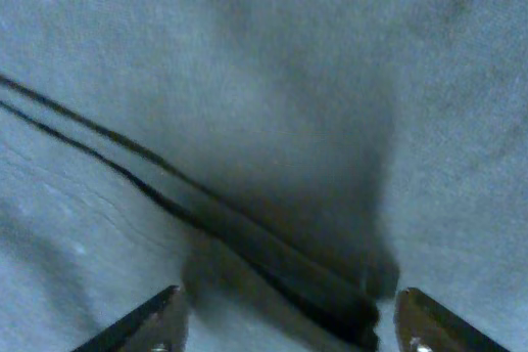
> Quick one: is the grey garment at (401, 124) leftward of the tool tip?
no
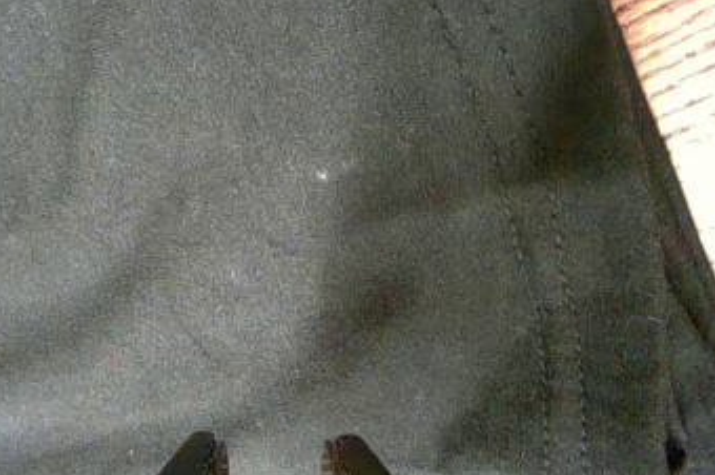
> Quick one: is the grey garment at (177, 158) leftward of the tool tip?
yes
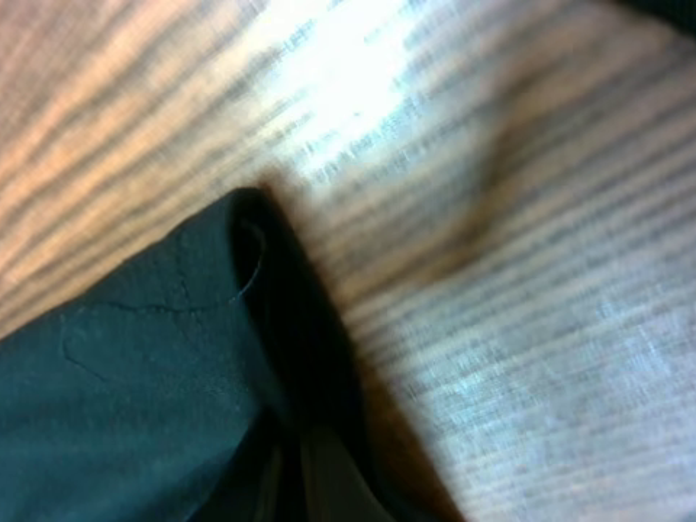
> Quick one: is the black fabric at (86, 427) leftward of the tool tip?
yes
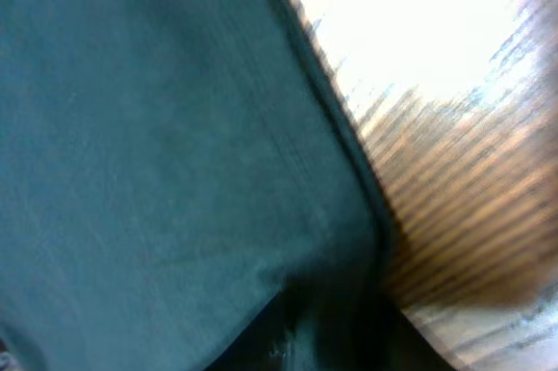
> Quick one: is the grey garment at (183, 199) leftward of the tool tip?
yes
